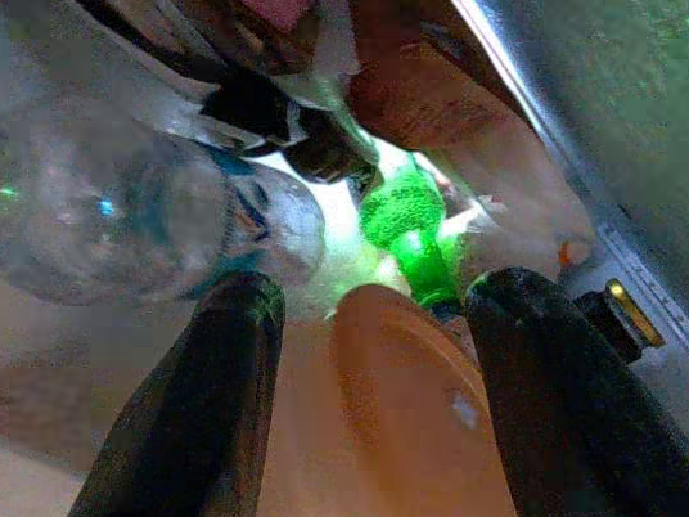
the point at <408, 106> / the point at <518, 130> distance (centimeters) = 6.6
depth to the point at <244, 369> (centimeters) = 6.9
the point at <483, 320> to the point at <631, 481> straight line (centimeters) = 4.2
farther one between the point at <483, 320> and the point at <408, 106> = point at <408, 106>
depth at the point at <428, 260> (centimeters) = 36.6
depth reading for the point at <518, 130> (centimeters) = 30.4
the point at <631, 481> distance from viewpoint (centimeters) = 5.6
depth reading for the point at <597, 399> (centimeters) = 6.3
